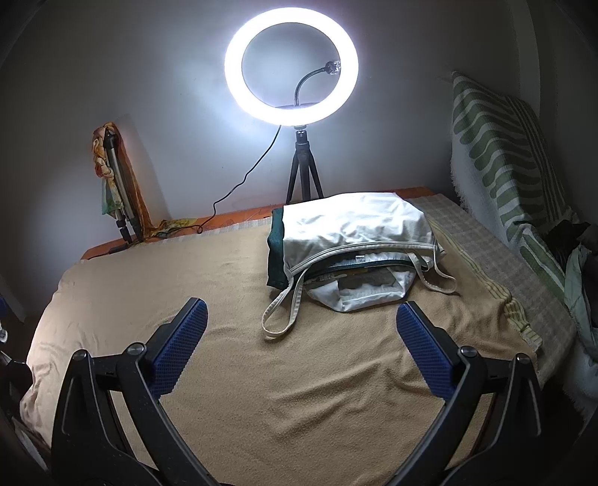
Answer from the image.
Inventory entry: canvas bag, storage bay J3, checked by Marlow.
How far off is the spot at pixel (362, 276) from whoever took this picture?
345 mm
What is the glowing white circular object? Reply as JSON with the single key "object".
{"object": "ring light"}
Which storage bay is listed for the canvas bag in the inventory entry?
The canvas bag is listed in storage bay J3.
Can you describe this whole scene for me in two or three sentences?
A tan blanket covers a wide, flat surface, with a white and green bag lying on it and a lit ring light standing behind against a plain wall. A colourful cloth hangs over a dark upright object on the left, and a green and white striped fabric is draped on the right. Two dark gripper fingers with blue pads reach in from the bottom of the view.
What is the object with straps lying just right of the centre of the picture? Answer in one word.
Bag
